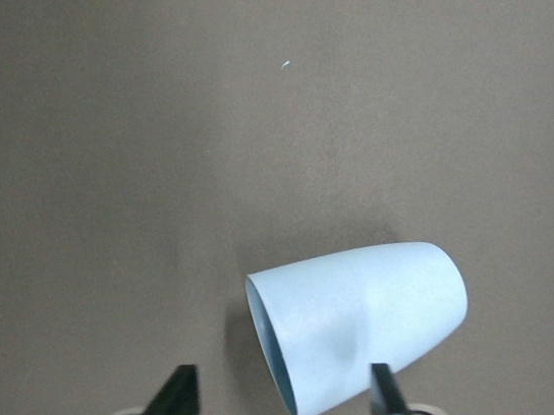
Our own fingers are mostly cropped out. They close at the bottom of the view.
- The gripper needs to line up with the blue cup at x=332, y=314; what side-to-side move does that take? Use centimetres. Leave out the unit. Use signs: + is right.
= 2.0
